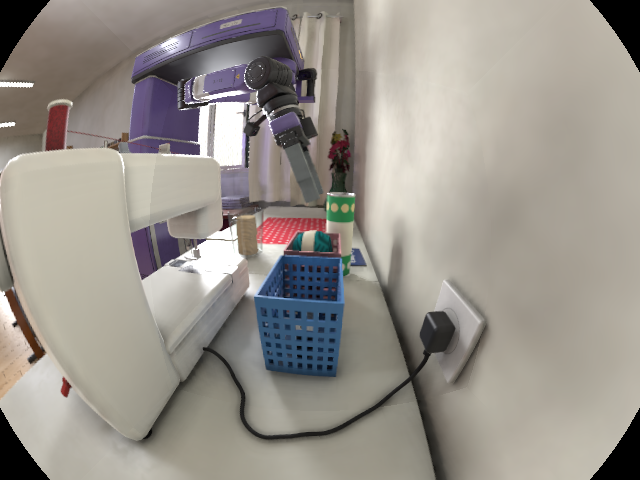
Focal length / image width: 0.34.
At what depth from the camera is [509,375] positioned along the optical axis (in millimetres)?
92

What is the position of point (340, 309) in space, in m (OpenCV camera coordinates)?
(0.022, 0.075, 0.226)

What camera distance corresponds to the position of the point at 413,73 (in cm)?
28.5

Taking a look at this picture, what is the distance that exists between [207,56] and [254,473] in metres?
1.100

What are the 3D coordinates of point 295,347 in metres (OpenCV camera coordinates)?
(-0.031, 0.135, 0.249)

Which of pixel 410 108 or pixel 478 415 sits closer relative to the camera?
pixel 478 415

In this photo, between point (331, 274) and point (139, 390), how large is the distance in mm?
319

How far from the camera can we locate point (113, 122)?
1.518 meters

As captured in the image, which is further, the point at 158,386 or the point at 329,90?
the point at 329,90

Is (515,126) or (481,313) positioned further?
(481,313)

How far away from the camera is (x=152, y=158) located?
19.7 cm

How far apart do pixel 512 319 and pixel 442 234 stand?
14.8 cm

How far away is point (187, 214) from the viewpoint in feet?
1.114

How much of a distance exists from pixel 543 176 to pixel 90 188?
320mm

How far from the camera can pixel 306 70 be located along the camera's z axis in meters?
0.803

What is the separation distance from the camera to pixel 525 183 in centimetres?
10.0

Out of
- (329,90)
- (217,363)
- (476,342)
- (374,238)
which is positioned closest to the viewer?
(476,342)

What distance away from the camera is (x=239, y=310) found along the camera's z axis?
403 mm

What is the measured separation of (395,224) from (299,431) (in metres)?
0.418

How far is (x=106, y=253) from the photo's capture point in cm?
11.9

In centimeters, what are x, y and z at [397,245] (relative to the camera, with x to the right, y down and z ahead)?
(16.2, 1.1, 43.4)

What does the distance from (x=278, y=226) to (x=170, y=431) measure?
981 mm

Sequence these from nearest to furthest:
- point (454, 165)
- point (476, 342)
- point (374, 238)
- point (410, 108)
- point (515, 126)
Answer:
point (515, 126), point (476, 342), point (454, 165), point (410, 108), point (374, 238)
